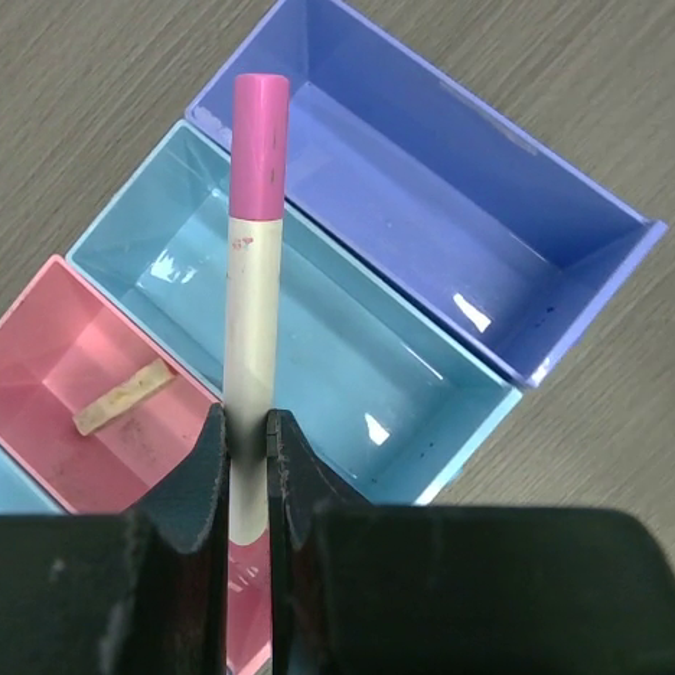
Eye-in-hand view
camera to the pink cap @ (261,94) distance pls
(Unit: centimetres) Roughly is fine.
12 centimetres
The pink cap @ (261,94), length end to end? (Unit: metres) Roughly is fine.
0.03 metres
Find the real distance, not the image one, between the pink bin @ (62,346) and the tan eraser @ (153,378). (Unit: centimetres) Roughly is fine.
6 centimetres
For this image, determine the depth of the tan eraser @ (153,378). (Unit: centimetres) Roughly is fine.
27 centimetres
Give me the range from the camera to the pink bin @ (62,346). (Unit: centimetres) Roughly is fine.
29 centimetres
